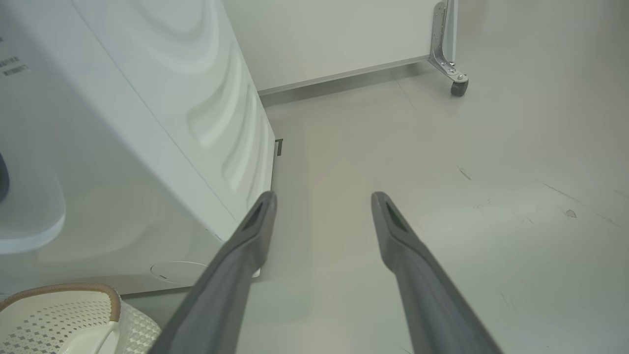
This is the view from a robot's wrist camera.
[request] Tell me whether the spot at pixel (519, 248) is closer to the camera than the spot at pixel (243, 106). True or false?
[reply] True
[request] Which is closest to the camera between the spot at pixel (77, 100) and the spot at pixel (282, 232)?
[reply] Looks like the spot at pixel (77, 100).
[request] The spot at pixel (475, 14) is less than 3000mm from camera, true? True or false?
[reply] True
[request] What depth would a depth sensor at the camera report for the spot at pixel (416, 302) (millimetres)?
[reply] Its depth is about 67mm.
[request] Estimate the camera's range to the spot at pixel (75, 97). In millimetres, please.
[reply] I'd estimate 187mm.
